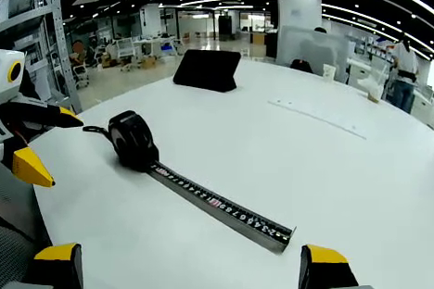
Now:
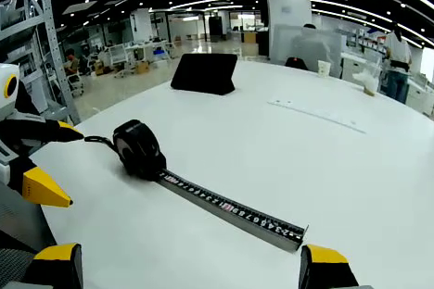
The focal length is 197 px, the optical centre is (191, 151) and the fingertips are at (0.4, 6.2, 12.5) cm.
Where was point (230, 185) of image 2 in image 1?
[223, 182]
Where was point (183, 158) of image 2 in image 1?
[177, 152]
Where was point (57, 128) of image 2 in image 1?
[58, 113]
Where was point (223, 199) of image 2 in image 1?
[211, 194]
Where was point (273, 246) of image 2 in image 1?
[259, 246]
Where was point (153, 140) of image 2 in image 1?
[146, 131]
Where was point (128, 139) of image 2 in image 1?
[122, 129]
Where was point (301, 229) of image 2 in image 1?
[288, 230]
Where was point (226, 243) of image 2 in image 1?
[211, 239]
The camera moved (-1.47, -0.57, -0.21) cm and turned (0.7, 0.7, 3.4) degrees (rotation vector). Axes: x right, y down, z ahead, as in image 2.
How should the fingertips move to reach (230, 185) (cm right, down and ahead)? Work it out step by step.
In image 1: (223, 182)
Lens distortion: small
Corrected for the turn = (223, 182) rotated by (-0.7, -0.7, -3.4) degrees = (222, 183)
Shift in x = 222 - 230 = -8 px, too small to triangulate
Depth ~ 28.0 cm
Right of the camera ~ 5.6 cm
Down from the camera ~ 5.1 cm
From the fingertips = (right, down, depth) - fingertips = (5.6, 5.1, 28.0) - (0.4, 6.2, 12.5) = (5.2, -1.1, 15.5) cm
Is that point where the fingertips would close? no
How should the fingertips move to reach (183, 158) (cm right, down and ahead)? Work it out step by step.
In image 1: (177, 152)
Lens distortion: small
Corrected for the turn = (177, 152) rotated by (-0.7, -0.7, -3.4) degrees = (175, 155)
Shift in x = 175 - 183 = -8 px, too small to triangulate
Depth ~ 34.3 cm
Right of the camera ~ -1.5 cm
Down from the camera ~ 1.4 cm
From the fingertips = (right, down, depth) - fingertips = (-1.5, 1.4, 34.3) - (0.4, 6.2, 12.5) = (-1.9, -4.8, 21.8) cm
Is that point where the fingertips would close? no
